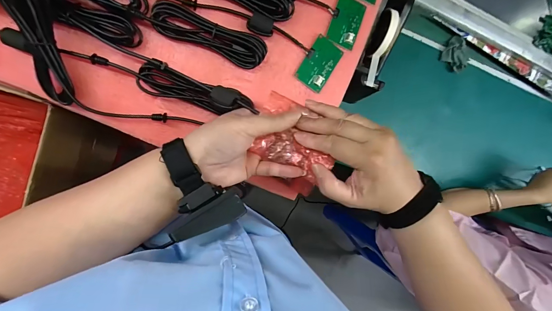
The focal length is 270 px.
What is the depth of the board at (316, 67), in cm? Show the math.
Edge pixels: (332, 42), (305, 85)
Actual size ≈ 7.2 cm
Size in the image = √((332 - 305)² + (85 - 42)²) = 51 px
Distance from the camera = focal length × actual size / size in the image = 270 × 7.2 / 51 = 38.1 cm
